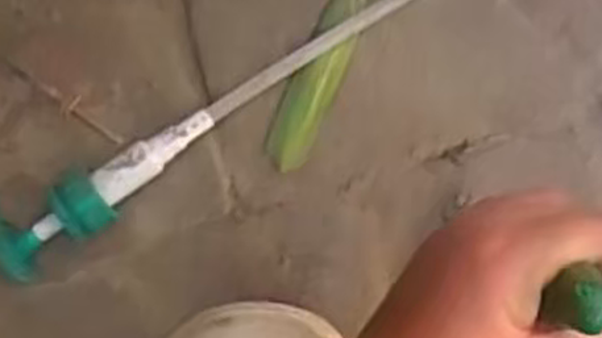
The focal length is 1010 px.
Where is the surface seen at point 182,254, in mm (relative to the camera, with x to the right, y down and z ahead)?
(-58, 42, 490)

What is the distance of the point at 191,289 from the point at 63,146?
3.70 inches

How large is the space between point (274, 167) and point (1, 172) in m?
0.134

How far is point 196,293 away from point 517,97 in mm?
181

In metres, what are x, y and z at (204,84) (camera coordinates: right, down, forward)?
(-0.047, -0.041, 0.491)

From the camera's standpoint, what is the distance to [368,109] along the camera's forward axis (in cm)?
48.7

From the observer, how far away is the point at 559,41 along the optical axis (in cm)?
49.0

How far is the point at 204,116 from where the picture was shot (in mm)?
475

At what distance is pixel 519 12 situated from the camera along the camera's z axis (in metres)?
0.491

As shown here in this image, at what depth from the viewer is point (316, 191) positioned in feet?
1.602

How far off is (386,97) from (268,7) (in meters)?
0.072

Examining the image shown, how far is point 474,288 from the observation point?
1.142 ft

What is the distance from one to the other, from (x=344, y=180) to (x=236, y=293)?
7.6 cm

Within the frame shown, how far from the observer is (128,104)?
0.493 m

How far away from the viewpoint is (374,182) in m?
0.487

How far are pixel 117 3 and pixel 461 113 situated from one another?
175 mm

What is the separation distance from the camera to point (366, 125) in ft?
1.598

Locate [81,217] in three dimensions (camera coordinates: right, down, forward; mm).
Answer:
(-102, 23, 461)
